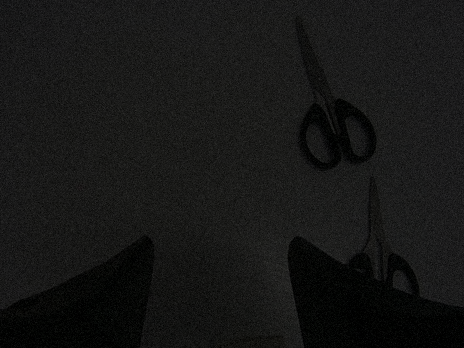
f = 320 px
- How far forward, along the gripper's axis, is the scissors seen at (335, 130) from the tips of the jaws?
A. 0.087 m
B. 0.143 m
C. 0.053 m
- B
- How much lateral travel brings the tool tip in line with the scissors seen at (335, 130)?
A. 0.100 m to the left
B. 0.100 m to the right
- B
